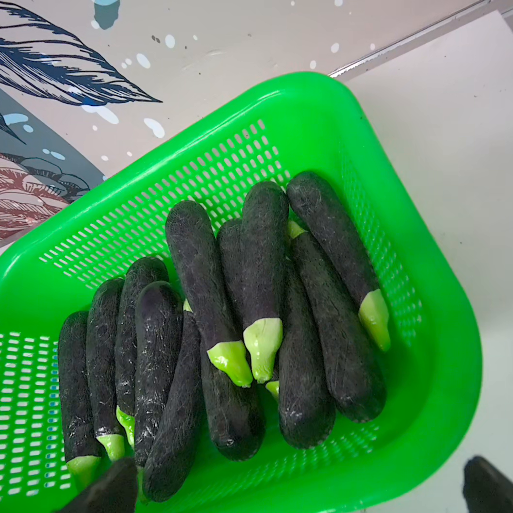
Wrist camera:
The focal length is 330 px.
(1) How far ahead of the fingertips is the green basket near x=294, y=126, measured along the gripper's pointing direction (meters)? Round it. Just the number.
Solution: 0.23
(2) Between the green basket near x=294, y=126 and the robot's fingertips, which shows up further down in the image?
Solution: The robot's fingertips.
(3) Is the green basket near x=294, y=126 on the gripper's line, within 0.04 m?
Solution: No.
